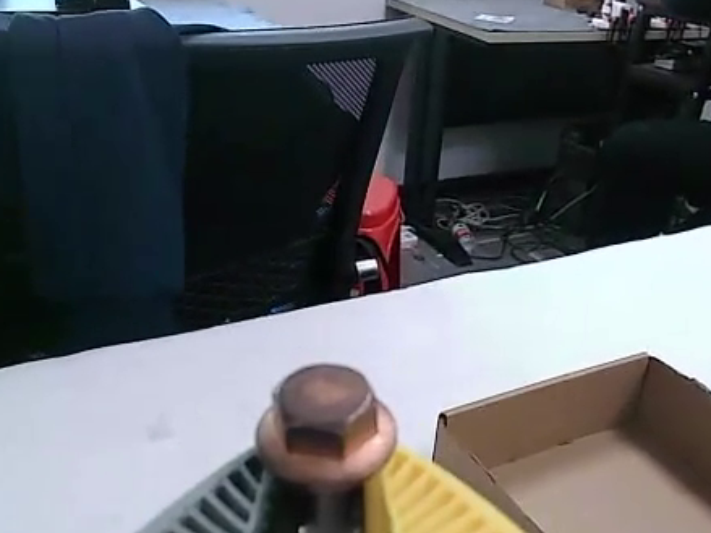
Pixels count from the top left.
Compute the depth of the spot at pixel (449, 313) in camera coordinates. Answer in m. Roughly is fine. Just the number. 0.67
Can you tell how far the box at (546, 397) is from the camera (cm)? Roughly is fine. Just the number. 48
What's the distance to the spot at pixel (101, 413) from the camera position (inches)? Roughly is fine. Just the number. 20
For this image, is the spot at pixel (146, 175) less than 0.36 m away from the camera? No.
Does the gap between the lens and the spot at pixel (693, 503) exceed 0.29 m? Yes.
